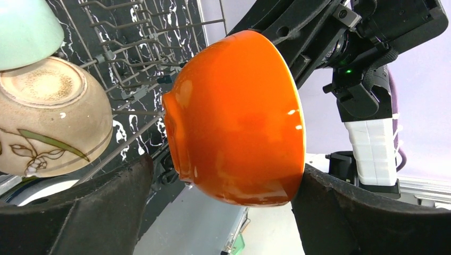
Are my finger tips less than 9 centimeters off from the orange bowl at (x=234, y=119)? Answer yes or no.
yes
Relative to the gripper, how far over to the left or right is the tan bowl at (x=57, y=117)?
left by 12.7 centimeters
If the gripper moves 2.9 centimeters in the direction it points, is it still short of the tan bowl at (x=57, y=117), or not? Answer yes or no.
yes
